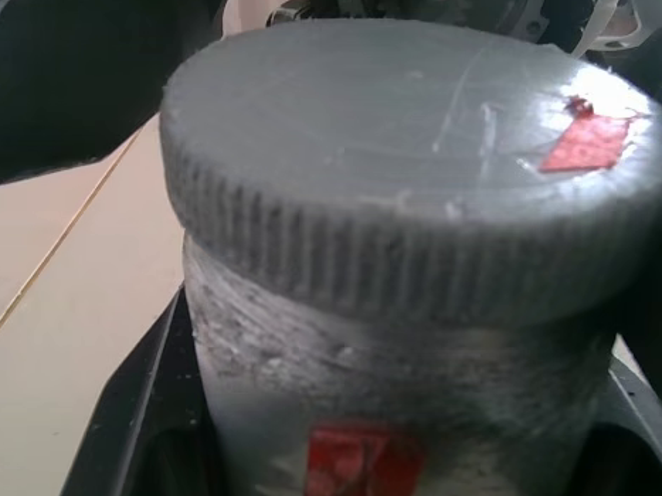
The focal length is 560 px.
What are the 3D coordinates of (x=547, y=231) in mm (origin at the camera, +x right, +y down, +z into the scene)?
(20, -2, 52)

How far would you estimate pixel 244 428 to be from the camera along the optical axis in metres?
0.060

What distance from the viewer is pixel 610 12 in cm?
8.2

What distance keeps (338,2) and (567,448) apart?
0.271 feet

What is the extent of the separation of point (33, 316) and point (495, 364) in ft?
1.198

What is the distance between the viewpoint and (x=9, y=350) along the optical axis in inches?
12.77

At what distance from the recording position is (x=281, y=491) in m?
0.061

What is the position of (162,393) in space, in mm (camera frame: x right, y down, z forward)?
(-19, 17, 63)

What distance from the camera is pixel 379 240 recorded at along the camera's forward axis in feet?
0.168

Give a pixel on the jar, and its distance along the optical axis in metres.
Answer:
[393,390], 0.054 metres

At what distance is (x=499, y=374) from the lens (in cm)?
5.5

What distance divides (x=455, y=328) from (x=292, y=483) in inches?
0.97

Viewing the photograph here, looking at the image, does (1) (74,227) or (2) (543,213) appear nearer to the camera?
(2) (543,213)

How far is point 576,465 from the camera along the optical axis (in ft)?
0.213

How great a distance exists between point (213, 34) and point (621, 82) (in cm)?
6.3

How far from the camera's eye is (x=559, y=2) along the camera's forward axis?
87 mm
